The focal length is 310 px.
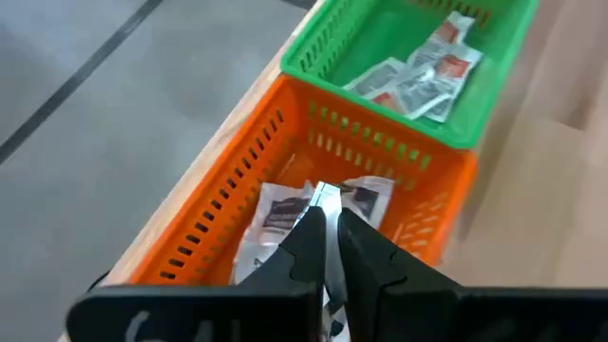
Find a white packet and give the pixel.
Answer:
[328,194]

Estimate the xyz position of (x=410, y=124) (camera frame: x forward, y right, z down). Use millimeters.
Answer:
(153, 52, -24)

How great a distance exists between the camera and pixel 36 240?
1.091 m

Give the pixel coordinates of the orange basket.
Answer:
(238, 218)

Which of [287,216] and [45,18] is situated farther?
[45,18]

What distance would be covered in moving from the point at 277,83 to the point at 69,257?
1.246m

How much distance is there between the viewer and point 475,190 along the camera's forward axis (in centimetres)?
19.8

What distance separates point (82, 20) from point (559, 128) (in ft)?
6.459

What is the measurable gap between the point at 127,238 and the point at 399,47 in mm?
1132

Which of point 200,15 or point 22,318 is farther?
point 200,15

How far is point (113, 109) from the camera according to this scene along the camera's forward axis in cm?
128.5

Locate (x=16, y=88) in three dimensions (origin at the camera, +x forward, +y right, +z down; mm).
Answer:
(1370, -1301, -382)

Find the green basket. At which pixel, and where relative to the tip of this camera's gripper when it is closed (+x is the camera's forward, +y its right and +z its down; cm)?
[418, 57], offset (11.7, 7.3, -10.5)

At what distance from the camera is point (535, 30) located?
24.3 cm

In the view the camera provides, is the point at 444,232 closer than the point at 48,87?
Yes

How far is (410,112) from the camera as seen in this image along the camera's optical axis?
0.212 m

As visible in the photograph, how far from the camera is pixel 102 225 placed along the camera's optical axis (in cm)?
109.4

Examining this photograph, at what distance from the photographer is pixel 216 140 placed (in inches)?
8.72

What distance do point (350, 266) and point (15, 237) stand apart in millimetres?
1486

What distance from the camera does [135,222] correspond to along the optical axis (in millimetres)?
1090
